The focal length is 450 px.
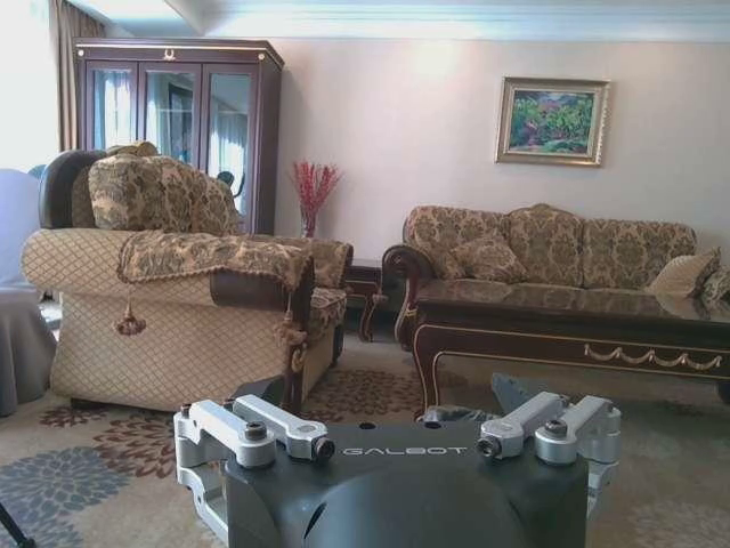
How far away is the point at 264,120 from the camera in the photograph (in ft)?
10.911

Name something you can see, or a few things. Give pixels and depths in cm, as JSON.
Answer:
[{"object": "table", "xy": [572, 330], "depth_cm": 155.5}]

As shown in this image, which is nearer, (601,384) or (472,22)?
(601,384)

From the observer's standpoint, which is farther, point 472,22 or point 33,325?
point 472,22

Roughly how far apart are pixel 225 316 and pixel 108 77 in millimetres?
2932

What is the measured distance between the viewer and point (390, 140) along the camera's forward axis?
11.661ft

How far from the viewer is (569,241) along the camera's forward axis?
3.180 metres

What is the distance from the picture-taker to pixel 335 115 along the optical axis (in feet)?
11.768

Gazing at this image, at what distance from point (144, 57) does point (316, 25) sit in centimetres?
132.2

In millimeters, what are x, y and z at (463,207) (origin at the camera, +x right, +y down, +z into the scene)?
(767, -571, 3536)

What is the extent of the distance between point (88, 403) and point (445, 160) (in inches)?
112.33

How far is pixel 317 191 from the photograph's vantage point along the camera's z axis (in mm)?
3544

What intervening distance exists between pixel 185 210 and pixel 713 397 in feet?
8.768

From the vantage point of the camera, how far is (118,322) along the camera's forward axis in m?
1.354

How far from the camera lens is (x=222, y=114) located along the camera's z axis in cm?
332.8

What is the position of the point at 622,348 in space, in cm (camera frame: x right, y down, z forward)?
(88.4, 23.8, 154.0)

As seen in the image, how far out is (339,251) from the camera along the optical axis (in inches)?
88.74

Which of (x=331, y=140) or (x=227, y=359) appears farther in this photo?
(x=331, y=140)
